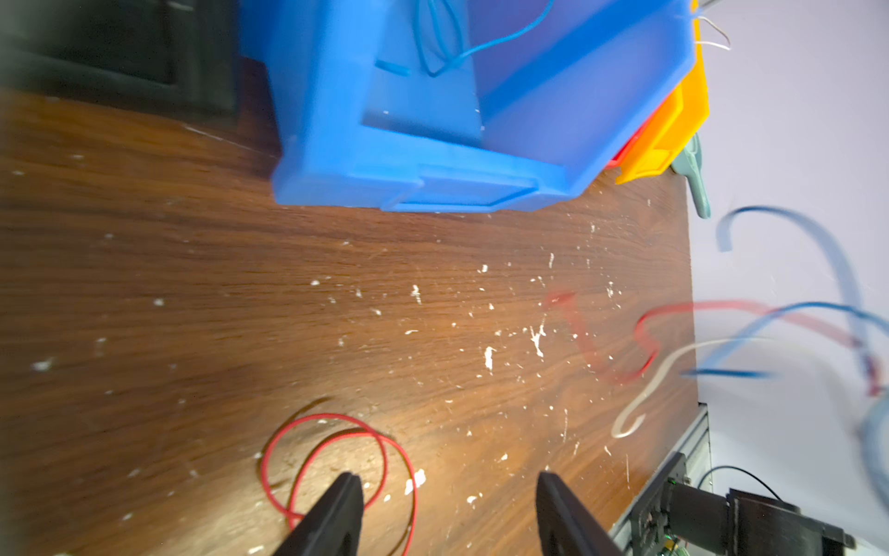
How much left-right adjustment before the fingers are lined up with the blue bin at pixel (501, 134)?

36 millimeters right

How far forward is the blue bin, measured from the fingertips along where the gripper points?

157 millimeters

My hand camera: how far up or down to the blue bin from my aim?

88 millimeters up

